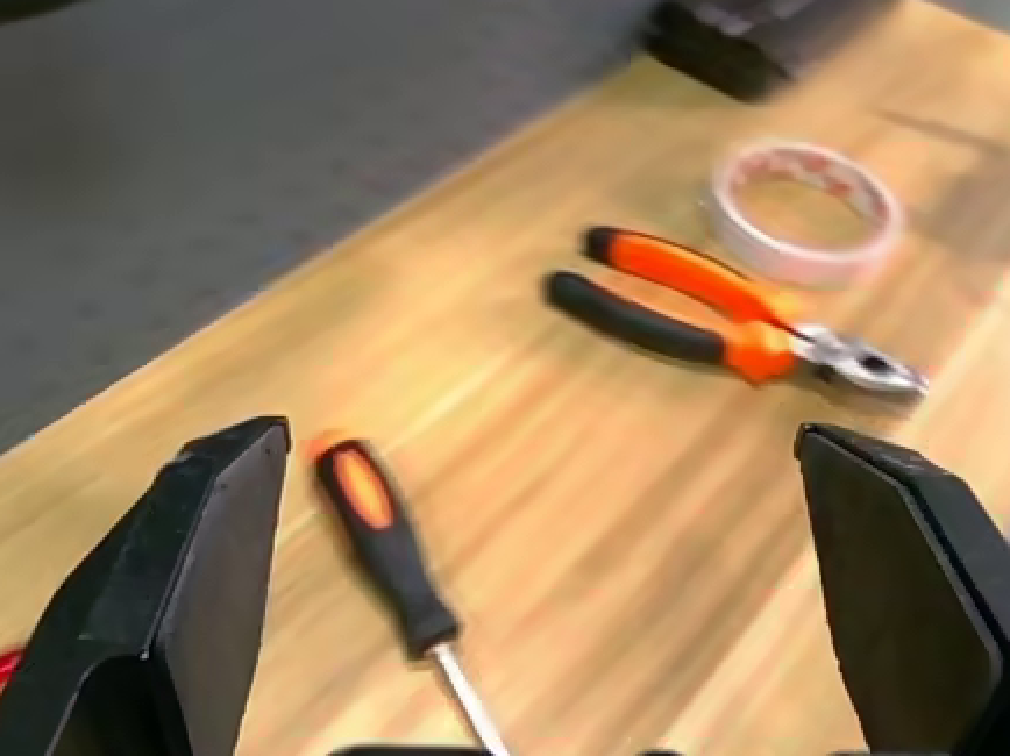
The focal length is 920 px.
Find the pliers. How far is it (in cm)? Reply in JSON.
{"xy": [764, 343], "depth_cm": 36.0}
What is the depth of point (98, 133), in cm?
28.6
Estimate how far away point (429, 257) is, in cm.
40.6
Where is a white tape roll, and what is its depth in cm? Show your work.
Position in the image: (804, 163)
Endpoints: (710, 201), (904, 229)
Apparent size = √((904 − 710)² + (229 − 201)²) = 196 px
Real size ≈ 9.2 cm
Depth = focal length × real size ÷ apparent size = 920 × 9.2 ÷ 196 = 43.2 cm
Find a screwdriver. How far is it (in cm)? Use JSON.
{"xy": [359, 494], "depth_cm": 30.2}
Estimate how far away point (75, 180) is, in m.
0.289
